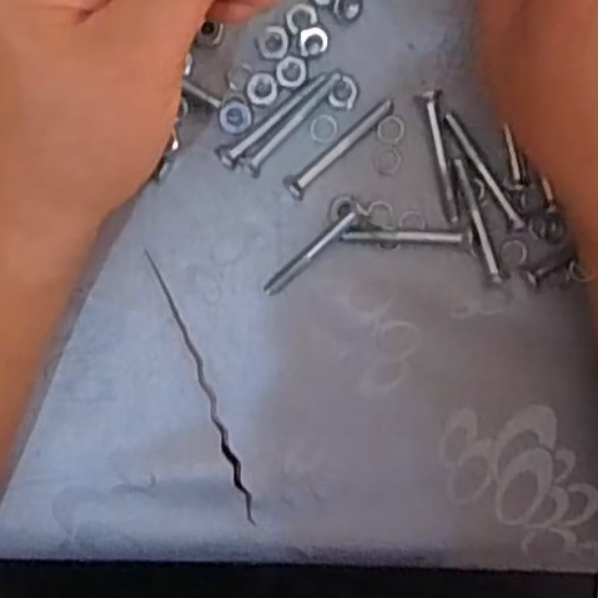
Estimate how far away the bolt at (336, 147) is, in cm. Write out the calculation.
Edges: (288, 192), (394, 105)
Real span ≈ 5.7 cm
Apparent span = √((394 − 288)² + (192 − 105)²) = 137 px
Focal length ≈ 830 px
Distance from the camera = focal length × real span ÷ apparent span = 830 × 5.7 ÷ 137 = 34.5 cm
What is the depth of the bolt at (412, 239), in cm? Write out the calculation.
Edges: (341, 237), (468, 238)
Real span ≈ 5.4 cm
Apparent span = √((468 − 341)² + (238 − 237)²) = 127 px
Distance from the camera = focal length × real span ÷ apparent span = 830 × 5.4 ÷ 127 = 35.3 cm
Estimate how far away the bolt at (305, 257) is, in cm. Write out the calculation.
Edges: (265, 293), (357, 212)
Real span ≈ 5.2 cm
Apparent span = √((357 − 265)² + (293 − 212)²) = 123 px
Distance from the camera = focal length × real span ÷ apparent span = 830 × 5.2 ÷ 123 = 35.1 cm
